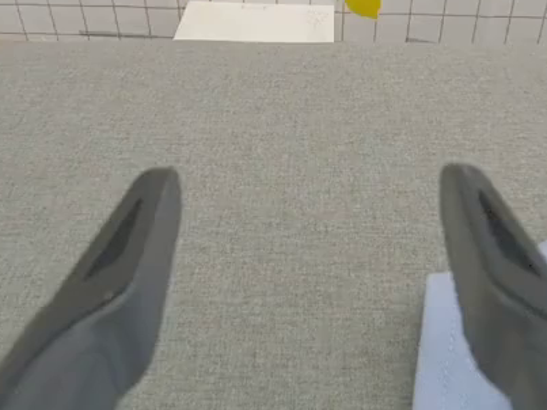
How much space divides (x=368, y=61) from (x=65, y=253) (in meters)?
0.23

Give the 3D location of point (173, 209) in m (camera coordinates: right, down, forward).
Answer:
(-0.015, 0.000, 0.100)

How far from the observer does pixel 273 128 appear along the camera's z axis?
37.0cm

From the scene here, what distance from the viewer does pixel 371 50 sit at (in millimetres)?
449

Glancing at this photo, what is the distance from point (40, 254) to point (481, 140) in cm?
23.1

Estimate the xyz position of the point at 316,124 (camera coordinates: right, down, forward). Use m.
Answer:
(0.024, -0.047, 0.370)

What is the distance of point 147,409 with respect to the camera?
251 mm

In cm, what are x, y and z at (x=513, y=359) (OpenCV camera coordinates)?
(2.8, 1.8, 8.0)

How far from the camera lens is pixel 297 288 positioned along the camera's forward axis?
28.6cm

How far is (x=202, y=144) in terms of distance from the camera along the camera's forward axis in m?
0.36

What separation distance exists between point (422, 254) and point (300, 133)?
10.5cm

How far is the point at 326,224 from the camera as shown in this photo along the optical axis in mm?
312

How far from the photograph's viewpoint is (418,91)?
398 mm

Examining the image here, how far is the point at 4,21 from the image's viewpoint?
998 mm

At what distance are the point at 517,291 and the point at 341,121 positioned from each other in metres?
0.30

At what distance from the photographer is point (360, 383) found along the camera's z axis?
25.4 cm
